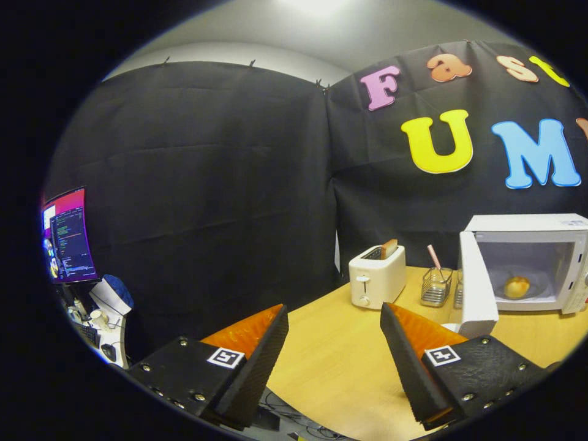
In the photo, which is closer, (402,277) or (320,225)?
(402,277)

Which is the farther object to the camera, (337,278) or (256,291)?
(337,278)

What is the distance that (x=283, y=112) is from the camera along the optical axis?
0.891 m

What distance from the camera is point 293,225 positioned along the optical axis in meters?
0.926

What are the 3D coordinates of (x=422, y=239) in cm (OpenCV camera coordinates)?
(52.9, 9.0, 70.9)

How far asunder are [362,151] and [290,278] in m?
0.793

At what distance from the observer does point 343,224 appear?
1.048m

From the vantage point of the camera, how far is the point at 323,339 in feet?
1.294

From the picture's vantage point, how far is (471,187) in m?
0.515

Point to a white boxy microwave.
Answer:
(575, 245)

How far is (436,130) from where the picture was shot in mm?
593

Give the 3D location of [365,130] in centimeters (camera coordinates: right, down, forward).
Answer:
(33.8, -53.3, 88.2)

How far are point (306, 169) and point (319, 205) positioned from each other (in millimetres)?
218

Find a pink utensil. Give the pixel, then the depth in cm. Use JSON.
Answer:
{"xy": [433, 256], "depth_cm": 49.3}

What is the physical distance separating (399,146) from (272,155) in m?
0.572

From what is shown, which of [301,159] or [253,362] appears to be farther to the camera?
[301,159]

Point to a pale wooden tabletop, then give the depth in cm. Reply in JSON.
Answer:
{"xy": [335, 361], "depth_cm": 30.4}

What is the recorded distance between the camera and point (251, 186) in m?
0.827

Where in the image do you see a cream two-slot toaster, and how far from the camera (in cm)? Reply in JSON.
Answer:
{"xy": [377, 276], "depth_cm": 44.8}

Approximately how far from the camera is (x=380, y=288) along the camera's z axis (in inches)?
17.57

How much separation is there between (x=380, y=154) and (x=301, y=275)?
0.771 metres
